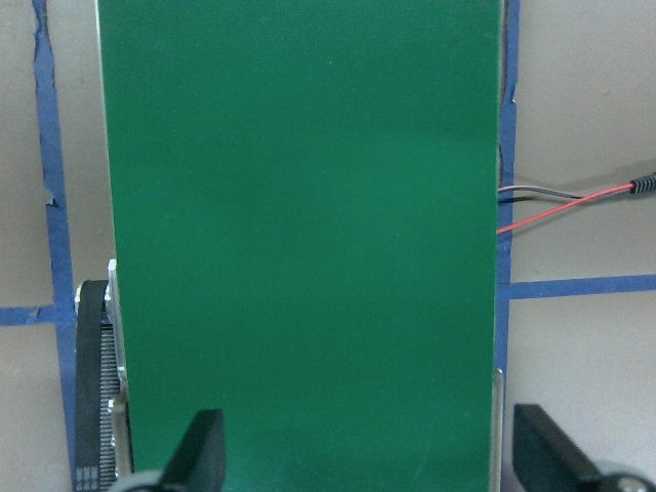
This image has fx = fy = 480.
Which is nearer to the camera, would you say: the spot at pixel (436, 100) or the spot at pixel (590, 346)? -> The spot at pixel (436, 100)
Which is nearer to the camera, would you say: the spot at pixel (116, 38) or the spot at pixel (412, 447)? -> The spot at pixel (116, 38)
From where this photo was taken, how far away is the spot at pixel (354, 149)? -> ~7.2 inches
